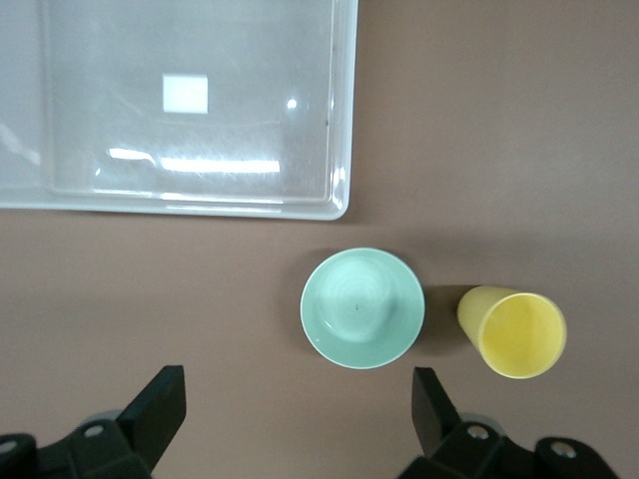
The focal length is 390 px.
<question>Give me the width of the green bowl, please. I need it in millimetres. Number only.</question>
<answer>122</answer>
<question>i need the depth for the cup at (x=515, y=328)
I need it in millimetres. Number only.</question>
<answer>393</answer>
<question>Give me the depth of the green bowl. I need it in millimetres. Number only.</question>
<answer>417</answer>
